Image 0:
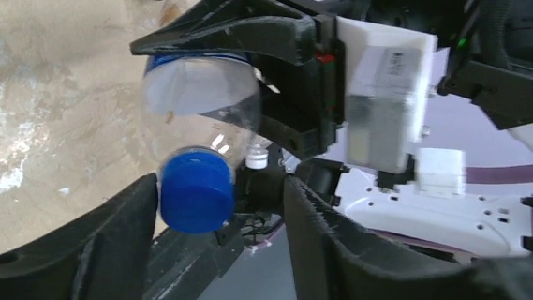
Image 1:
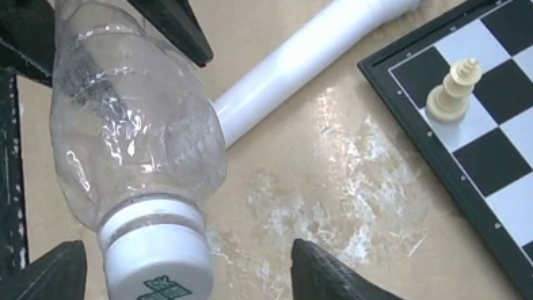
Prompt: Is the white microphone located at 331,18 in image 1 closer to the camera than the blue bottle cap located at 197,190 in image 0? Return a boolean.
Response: False

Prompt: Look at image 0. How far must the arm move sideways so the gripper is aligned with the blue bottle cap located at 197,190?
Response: Left: 0.3 inches.

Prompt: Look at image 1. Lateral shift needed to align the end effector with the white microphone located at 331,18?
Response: Right: 3.8 inches.

